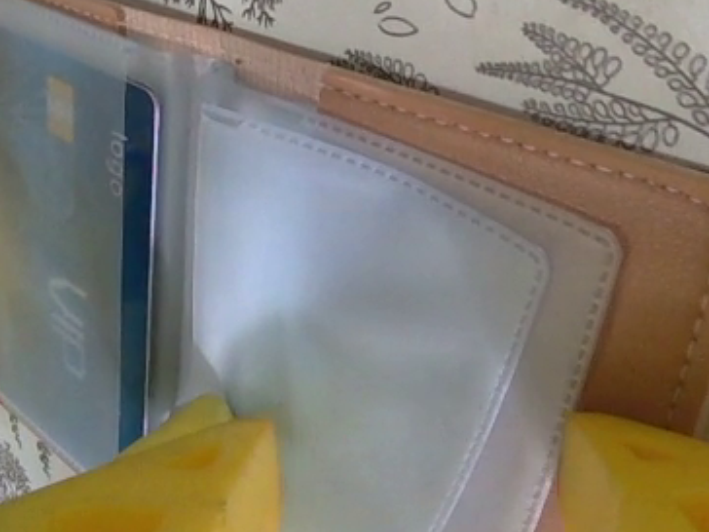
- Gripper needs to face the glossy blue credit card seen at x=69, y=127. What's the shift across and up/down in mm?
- Go 63 mm to the left and 20 mm up.
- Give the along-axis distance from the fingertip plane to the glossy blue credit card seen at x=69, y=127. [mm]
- That'd be 57 mm.
